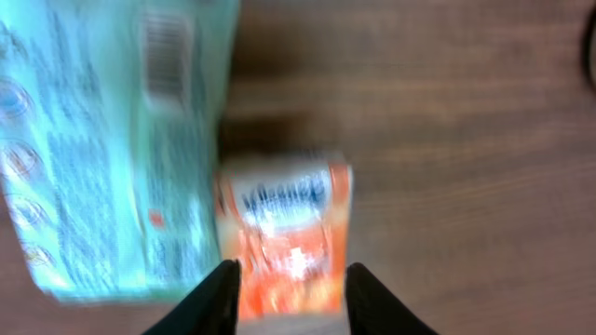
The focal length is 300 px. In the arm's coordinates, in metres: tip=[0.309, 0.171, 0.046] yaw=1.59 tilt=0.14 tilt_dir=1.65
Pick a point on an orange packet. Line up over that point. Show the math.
Orange packet: pixel (284, 195)
Spot straight below the gripper: (288, 244)
Error right in the image ≈ -0.001 m
Error up in the image ≈ 0.018 m
Image right, in the arm's axes = (cos(yaw), sin(yaw)) = (cos(1.59), sin(1.59)) = (-0.019, 1.000)
Image up, in the arm's axes = (-sin(yaw), cos(yaw)) = (-1.000, -0.019)
Move = error right * image right + error up * image up = -0.001 * (-0.019, 1.000) + 0.018 * (-1.000, -0.019) = (-0.018, -0.001) m
Target = tip + move = (0.309, 0.171) + (-0.018, -0.001) = (0.291, 0.170) m
Distance to move = sqrt((-0.018)^2 + (-0.001)^2) = 0.018 m
Lined up already (within 0.02 m)? 0.018 < 0.02, so yes
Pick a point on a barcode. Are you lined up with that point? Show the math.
Barcode: pixel (166, 27)
Spot straight below the gripper: (288, 244)
Error right in the image ≈ -0.035 m
Error up in the image ≈ 0.072 m
Image right, in the arm's axes = (cos(yaw), sin(yaw)) = (cos(1.59), sin(1.59)) = (-0.019, 1.000)
Image up, in the arm's axes = (-sin(yaw), cos(yaw)) = (-1.000, -0.019)
Move = error right * image right + error up * image up = -0.035 * (-0.019, 1.000) + 0.072 * (-1.000, -0.019) = (-0.071, -0.036) m
Target = tip + move = (0.309, 0.171) + (-0.071, -0.036) = (0.238, 0.135) m
Distance to move = sqrt((-0.071)^2 + (-0.036)^2) = 0.080 m
Lined up (within 0.02 m)? 0.080 >= 0.02, so no
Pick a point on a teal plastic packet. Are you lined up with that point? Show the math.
Teal plastic packet: pixel (115, 64)
Spot straight below the gripper: (288, 244)
Error right in the image ≈ -0.052 m
Error up in the image ≈ 0.061 m
Image right, in the arm's axes = (cos(yaw), sin(yaw)) = (cos(1.59), sin(1.59)) = (-0.019, 1.000)
Image up, in the arm's axes = (-sin(yaw), cos(yaw)) = (-1.000, -0.019)
Move = error right * image right + error up * image up = -0.052 * (-0.019, 1.000) + 0.061 * (-1.000, -0.019) = (-0.060, -0.053) m
Target = tip + move = (0.309, 0.171) + (-0.060, -0.053) = (0.249, 0.118) m
Distance to move = sqrt((-0.060)^2 + (-0.053)^2) = 0.080 m
Lined up (within 0.02 m)? 0.080 >= 0.02, so no
